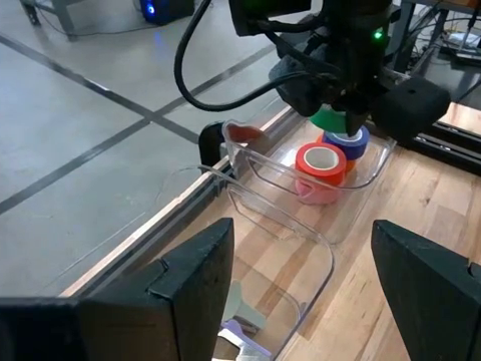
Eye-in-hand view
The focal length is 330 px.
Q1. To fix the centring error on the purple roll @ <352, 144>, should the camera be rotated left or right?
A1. right

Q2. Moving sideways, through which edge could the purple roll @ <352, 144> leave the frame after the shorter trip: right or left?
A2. right

